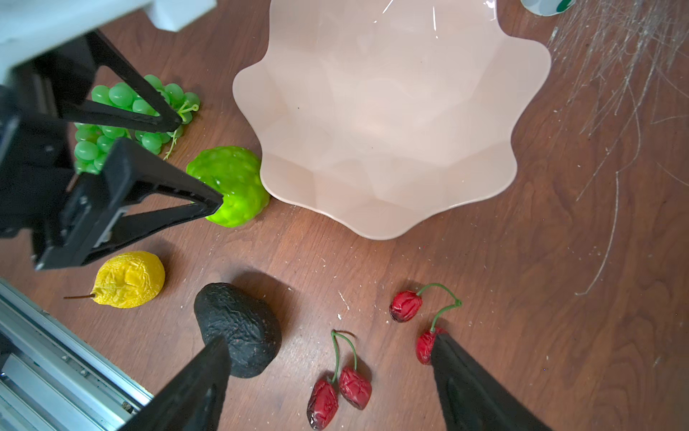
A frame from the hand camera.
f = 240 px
Operator: Seen from the wrist camera, if the dark avocado were carried over to a box held by the gripper, which way would the dark avocado move, left or right?
Robot: right
Operator: After a pan to centre the dark avocado that goes twice as far as needed, on which side of centre does the dark avocado end up, right or left?
Robot: right
